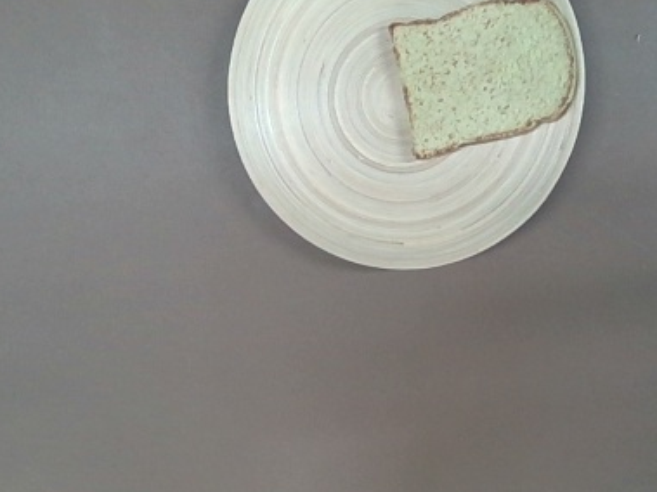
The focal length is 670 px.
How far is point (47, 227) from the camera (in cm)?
63.9
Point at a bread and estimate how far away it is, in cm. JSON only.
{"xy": [486, 68], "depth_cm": 56.0}
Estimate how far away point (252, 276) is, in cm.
64.6
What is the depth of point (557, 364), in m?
0.655
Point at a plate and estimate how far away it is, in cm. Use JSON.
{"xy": [316, 97], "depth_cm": 59.7}
